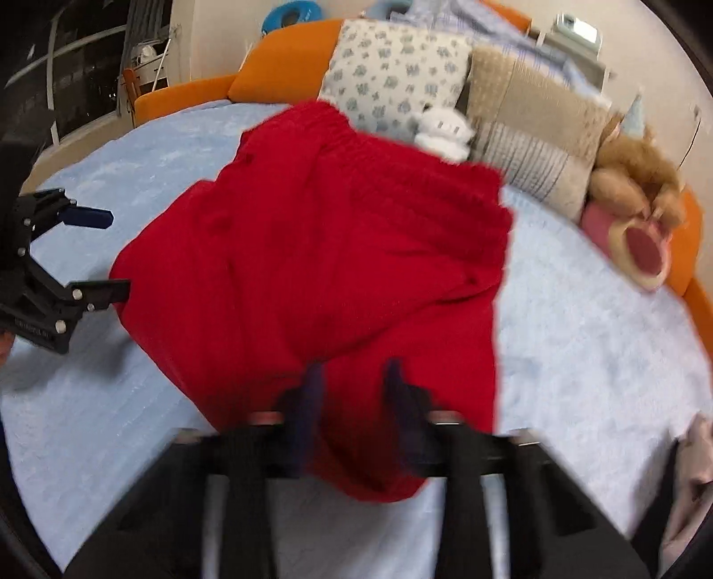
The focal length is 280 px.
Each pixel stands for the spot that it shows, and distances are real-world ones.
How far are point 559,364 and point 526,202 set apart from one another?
45.0 centimetres

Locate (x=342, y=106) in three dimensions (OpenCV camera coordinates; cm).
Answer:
(-3.3, -50.1, 59.3)

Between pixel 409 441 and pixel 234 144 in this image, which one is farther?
pixel 234 144

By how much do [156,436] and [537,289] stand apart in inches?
16.73

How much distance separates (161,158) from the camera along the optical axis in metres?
0.471

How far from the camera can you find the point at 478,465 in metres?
0.052

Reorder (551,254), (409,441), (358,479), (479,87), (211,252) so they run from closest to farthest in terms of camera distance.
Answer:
(409,441) → (358,479) → (211,252) → (551,254) → (479,87)

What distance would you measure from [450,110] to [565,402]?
0.626 metres

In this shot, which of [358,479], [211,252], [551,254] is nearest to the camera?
[358,479]

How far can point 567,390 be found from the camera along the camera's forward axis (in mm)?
202

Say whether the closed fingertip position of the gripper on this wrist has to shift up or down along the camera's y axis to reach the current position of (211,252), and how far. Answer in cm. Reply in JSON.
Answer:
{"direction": "up", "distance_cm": 5.8}

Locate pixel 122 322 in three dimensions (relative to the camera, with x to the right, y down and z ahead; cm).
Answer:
(-14.9, 1.7, 12.6)

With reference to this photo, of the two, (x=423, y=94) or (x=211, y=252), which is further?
(x=423, y=94)

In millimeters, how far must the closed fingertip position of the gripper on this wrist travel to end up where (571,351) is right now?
272

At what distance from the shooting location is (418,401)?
8.2cm

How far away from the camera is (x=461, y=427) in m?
0.066

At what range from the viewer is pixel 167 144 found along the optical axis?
0.528 meters

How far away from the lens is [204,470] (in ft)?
0.181

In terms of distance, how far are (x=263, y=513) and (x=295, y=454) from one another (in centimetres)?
2.2

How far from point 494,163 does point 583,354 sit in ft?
1.621

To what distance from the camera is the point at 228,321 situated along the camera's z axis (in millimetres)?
113

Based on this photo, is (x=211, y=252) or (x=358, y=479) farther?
(x=211, y=252)

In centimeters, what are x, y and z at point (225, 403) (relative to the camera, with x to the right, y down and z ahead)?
(-5.7, 4.7, 10.3)

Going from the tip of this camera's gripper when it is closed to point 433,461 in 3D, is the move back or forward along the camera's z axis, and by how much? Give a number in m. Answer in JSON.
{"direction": "back", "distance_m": 0.070}

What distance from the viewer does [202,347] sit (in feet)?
0.349

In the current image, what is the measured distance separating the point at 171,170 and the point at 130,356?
453mm

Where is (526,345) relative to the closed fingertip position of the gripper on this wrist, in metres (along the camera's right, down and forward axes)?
(0.174, 0.015, 0.104)
